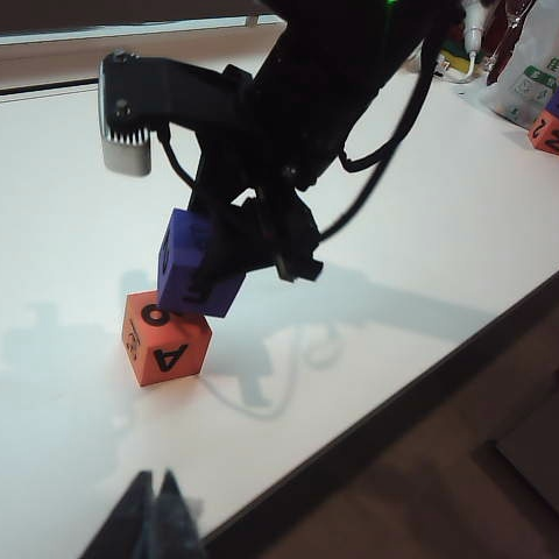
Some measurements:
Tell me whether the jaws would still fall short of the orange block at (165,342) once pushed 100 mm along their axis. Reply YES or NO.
YES
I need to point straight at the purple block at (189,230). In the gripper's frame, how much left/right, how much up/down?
left by 6 mm, down by 64 mm
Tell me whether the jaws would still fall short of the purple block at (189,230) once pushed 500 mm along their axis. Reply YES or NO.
NO
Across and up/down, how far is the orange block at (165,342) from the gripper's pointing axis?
left by 23 mm, down by 141 mm
